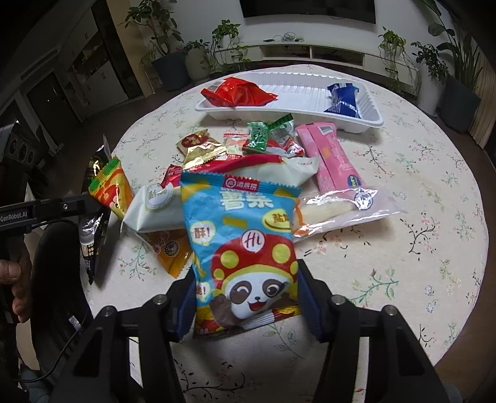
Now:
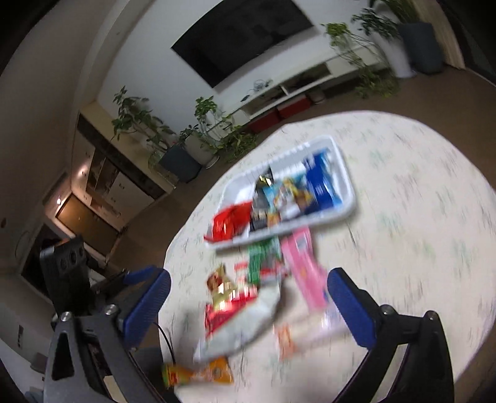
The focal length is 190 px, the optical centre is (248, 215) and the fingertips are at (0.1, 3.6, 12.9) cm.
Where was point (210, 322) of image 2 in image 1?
[171, 181]
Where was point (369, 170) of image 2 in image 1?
[392, 123]
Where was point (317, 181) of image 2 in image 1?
[345, 99]
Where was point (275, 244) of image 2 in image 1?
[289, 124]
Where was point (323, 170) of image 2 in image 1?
[352, 95]
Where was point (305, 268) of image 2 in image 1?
[330, 149]
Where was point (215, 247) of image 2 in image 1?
[208, 110]
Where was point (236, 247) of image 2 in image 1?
[231, 119]
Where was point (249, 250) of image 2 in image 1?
[250, 124]
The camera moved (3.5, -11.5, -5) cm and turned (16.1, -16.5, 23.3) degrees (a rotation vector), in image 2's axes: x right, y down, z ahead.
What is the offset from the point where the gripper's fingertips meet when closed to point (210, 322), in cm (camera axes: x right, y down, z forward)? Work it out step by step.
Match in image 1: (171, 181)
Lens distortion: too large to triangulate
Depth by eye ≈ 24.1 cm
Right of the camera ≈ -5.6 cm
Down from the camera ≈ 15.6 cm
Offset = (right, down, depth) - fingertips = (-5.6, 15.6, 24.1) - (0.1, 3.6, 12.9) = (-5.7, 12.0, 11.2) cm
Between the fingers? no
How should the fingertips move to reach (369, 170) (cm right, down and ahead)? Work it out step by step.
Match in image 1: (392, 123)
Lens distortion: too large to triangulate
Depth by eye ≈ 24.5 cm
Right of the camera ≈ 18.7 cm
Down from the camera ≈ -6.9 cm
Offset = (right, down, depth) - fingertips = (18.7, -6.9, 24.5) - (0.1, 3.6, 12.9) = (18.6, -10.5, 11.6) cm
Between the fingers? no
